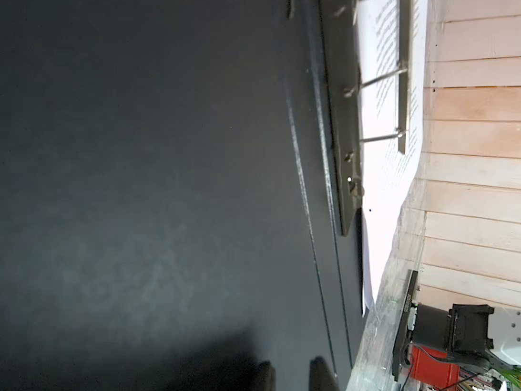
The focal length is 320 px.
(1) Looking down the gripper's axis, how far ahead of the tips is the metal clip located at [344, 107]? Answer in a sentence.
Solution: The forward distance from the fingertips along the gripper's axis to the metal clip located at [344, 107] is 4.6 cm.
(2) What lateral and vertical jog brings the TCP onto the line toward the metal clip located at [344, 107]? Answer in a sentence.
Solution: In the plane normal to the approach direction, the tool must move to align with the metal clip located at [344, 107] by 1.9 cm right and 6.3 cm up.
